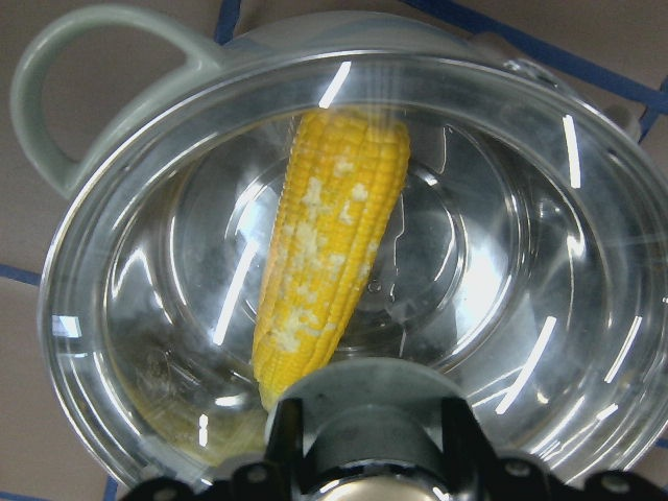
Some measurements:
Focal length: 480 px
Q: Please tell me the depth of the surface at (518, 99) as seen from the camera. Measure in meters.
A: Somewhere near 0.149 meters.
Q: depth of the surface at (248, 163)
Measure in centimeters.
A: Maybe 24.9 centimeters.
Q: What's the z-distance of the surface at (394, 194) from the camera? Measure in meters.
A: It's 0.205 meters away.
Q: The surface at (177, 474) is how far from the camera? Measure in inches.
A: The depth is 8.9 inches.
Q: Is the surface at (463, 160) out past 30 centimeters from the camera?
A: No.
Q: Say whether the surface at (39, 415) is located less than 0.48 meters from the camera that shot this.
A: Yes.
